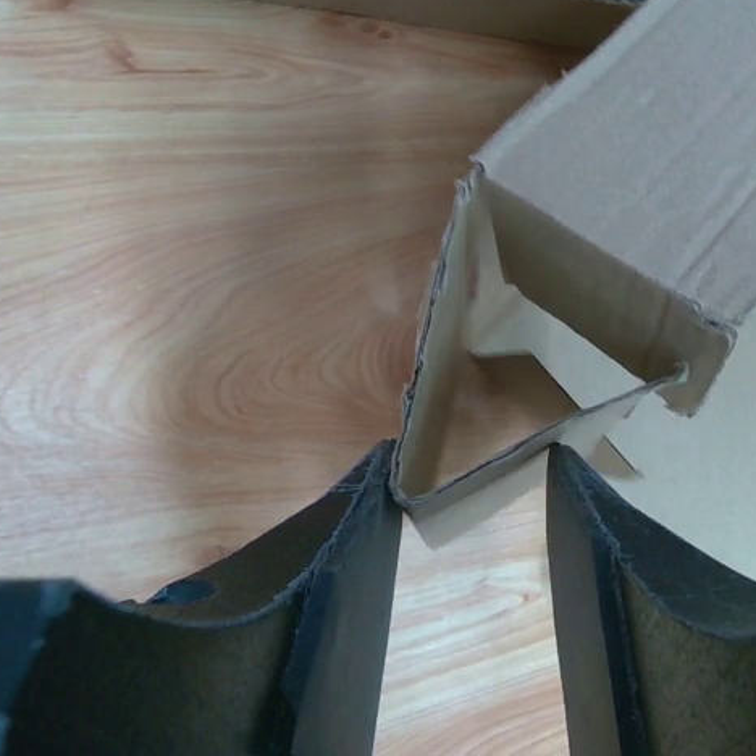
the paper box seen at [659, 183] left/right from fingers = right by 0.034 m
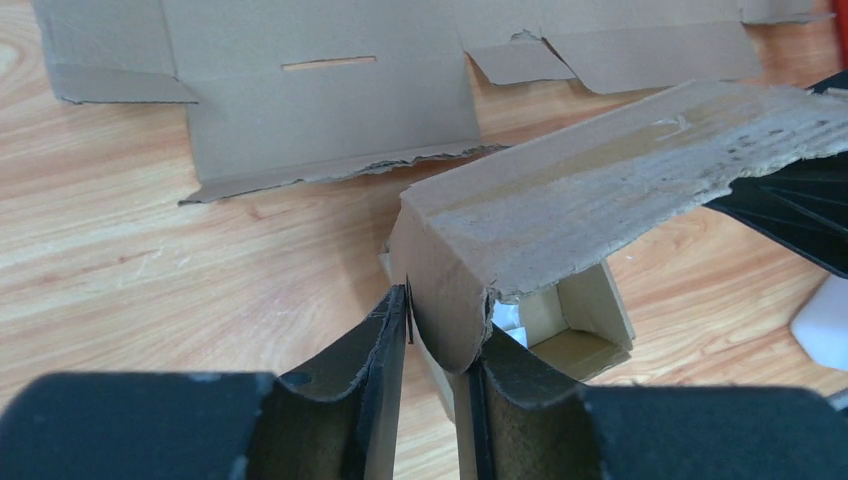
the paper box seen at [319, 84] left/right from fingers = left by 0.069 m
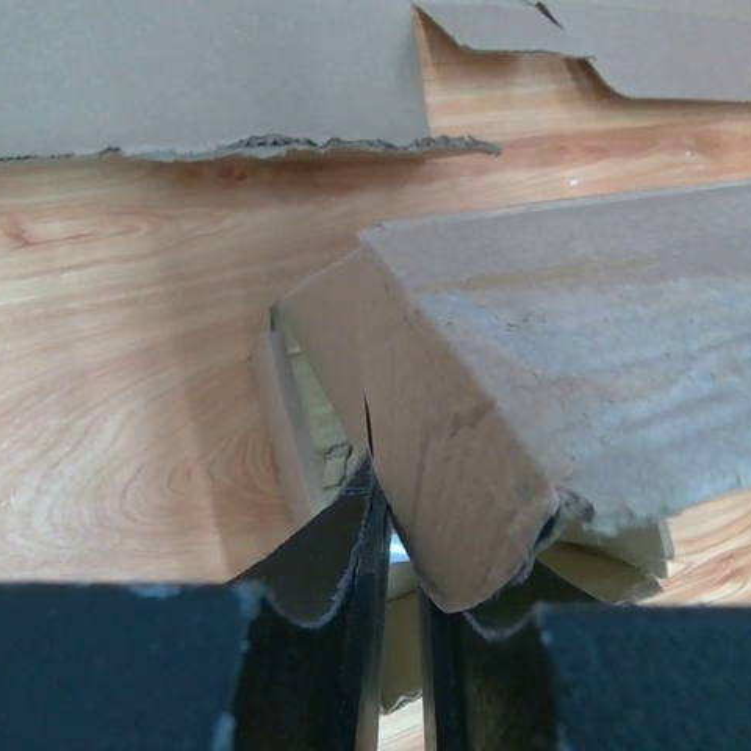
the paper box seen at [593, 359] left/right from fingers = right by 0.023 m
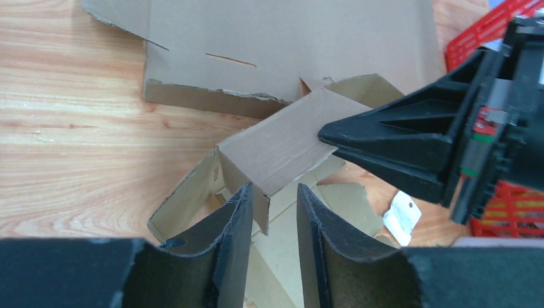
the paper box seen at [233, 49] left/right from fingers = left by 0.050 m
